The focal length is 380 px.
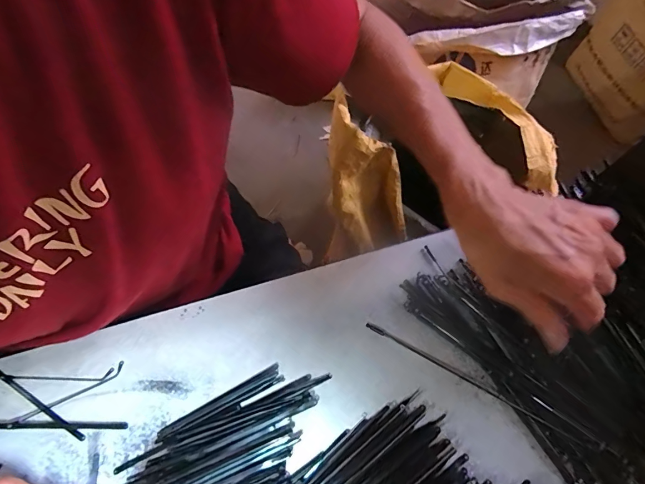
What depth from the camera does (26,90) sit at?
0.167 m

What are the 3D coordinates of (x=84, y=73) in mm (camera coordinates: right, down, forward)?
(-107, -76, 177)

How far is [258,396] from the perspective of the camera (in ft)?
1.009

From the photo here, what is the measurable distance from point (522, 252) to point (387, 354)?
0.449ft

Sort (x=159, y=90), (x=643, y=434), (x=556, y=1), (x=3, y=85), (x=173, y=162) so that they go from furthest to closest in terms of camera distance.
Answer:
(x=556, y=1)
(x=643, y=434)
(x=173, y=162)
(x=159, y=90)
(x=3, y=85)

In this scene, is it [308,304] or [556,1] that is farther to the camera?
[556,1]

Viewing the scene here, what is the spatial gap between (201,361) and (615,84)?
4.664ft

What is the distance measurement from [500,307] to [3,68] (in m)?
0.341

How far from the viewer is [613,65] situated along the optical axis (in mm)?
1131

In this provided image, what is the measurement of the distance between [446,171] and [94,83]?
0.213 metres

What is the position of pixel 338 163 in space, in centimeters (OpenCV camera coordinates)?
(2.1, -10.0, 48.9)

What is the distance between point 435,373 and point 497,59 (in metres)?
0.609

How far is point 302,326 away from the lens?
0.329m

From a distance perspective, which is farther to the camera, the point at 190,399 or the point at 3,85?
the point at 190,399

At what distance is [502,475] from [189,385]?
25.1 centimetres

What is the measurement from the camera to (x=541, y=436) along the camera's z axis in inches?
11.34

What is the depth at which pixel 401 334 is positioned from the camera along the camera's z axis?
12.70 inches

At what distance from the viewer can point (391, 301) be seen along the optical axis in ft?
1.100

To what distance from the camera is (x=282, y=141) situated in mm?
1353

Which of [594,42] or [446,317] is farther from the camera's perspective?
[594,42]

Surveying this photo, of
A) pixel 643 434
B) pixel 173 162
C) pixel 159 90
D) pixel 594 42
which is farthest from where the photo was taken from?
pixel 594 42

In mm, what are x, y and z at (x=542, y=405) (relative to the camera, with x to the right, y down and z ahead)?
(170, 127, 292)

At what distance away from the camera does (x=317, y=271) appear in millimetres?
345
